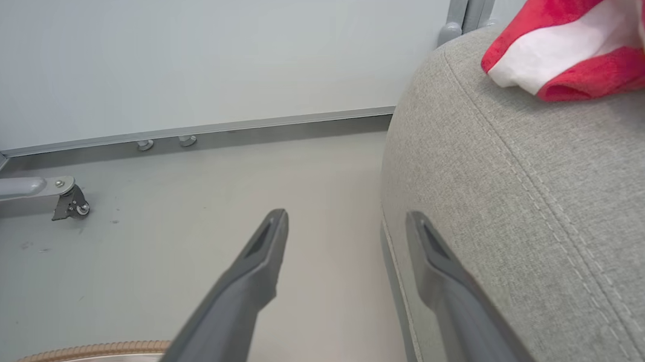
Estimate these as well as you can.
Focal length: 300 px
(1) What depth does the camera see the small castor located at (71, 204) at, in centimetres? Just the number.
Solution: 56.2
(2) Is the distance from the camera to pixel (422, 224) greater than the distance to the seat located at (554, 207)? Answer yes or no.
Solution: No
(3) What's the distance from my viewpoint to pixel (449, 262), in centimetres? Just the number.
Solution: 7.8
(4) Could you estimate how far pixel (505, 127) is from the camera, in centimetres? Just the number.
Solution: 18.3
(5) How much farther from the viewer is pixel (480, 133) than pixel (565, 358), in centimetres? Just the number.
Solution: 7.7
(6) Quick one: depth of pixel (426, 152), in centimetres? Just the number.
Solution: 23.7
